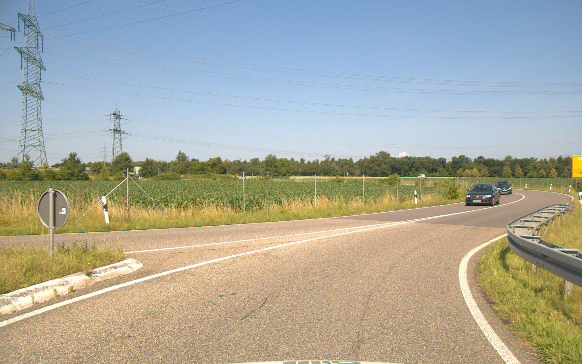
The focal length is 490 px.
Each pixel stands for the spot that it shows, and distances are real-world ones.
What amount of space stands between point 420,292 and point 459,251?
481 centimetres

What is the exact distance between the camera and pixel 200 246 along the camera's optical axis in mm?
11551

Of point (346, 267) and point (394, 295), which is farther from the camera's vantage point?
point (346, 267)

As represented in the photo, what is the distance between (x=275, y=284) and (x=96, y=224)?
10.5 m

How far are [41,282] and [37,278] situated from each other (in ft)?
0.24

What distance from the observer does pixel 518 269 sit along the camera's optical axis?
8.83 m

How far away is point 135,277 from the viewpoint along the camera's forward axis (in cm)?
763

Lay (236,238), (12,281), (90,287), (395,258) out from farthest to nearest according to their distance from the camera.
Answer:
(236,238)
(395,258)
(90,287)
(12,281)

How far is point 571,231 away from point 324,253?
9643 mm

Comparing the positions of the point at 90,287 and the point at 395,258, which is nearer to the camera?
the point at 90,287

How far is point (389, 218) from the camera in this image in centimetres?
2105

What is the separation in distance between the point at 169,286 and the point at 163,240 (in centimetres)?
585

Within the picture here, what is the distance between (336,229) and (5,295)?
1130 centimetres

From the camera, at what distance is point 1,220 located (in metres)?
15.0

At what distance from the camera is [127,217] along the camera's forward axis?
17.0 m

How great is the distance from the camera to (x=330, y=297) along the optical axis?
6.60 meters

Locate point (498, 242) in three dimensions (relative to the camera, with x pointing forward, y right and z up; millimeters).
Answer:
(10229, 4241, -1262)

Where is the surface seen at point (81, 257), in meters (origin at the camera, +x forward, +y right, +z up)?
(7.71, -3.37, -1.18)

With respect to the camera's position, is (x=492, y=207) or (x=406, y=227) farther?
(x=492, y=207)

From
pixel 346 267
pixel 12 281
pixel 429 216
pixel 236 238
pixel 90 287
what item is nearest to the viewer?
pixel 12 281

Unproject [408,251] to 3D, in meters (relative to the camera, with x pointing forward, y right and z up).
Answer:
(11.28, 2.61, -1.60)

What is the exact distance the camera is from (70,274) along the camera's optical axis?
691 cm

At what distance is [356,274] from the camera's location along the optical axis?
8373 millimetres
